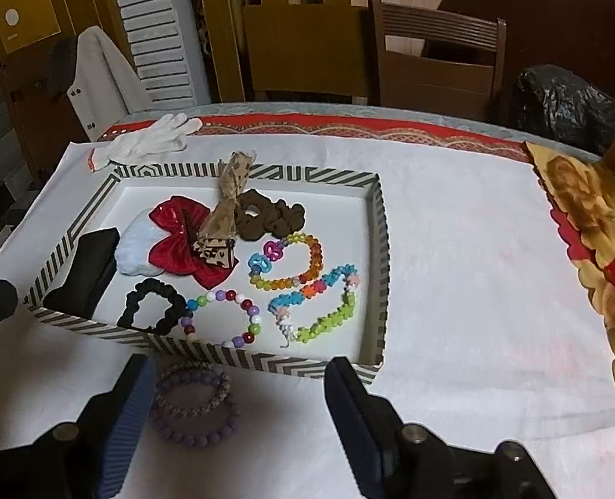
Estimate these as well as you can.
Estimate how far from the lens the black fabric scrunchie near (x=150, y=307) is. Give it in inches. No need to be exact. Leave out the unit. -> 12
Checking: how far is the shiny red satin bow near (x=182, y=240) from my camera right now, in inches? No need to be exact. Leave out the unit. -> 13
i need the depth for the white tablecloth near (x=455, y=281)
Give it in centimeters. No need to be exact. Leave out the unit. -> 33
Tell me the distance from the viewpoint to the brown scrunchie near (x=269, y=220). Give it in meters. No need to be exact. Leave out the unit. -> 0.35
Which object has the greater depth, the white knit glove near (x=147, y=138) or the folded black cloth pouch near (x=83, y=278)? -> white knit glove
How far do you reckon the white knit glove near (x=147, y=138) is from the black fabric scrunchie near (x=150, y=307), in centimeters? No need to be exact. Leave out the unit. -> 33
